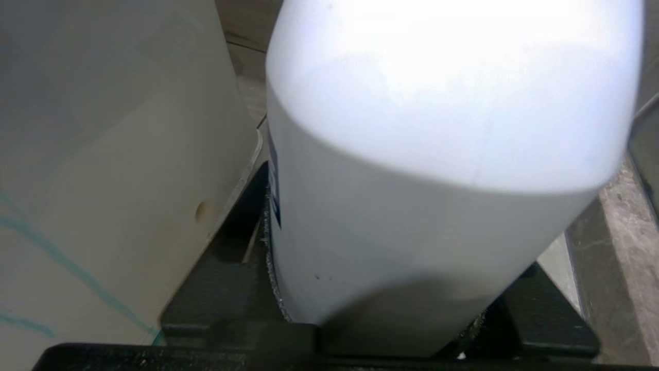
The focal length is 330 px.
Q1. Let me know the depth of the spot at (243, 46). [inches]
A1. roughly 20.7 in

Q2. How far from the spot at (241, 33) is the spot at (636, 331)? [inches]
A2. roughly 22.3 in

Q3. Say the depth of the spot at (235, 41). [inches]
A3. roughly 20.6 in

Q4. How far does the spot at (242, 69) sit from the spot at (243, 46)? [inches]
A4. roughly 2.4 in

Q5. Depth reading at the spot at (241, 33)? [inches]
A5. roughly 20.2 in

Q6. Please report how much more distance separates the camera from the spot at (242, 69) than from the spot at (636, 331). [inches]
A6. roughly 10.2 in

